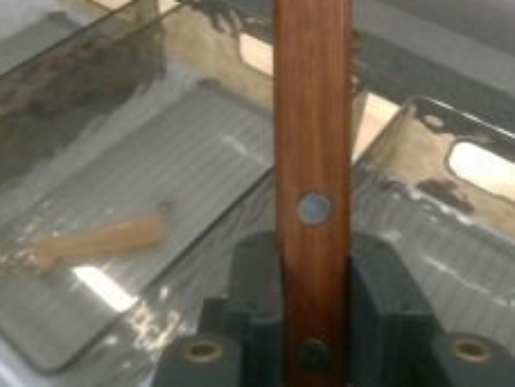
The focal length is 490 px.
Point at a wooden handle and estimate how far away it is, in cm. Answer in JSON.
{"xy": [134, 231], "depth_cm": 31.1}
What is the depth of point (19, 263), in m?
0.31
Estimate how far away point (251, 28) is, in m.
0.36
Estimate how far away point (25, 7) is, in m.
0.45
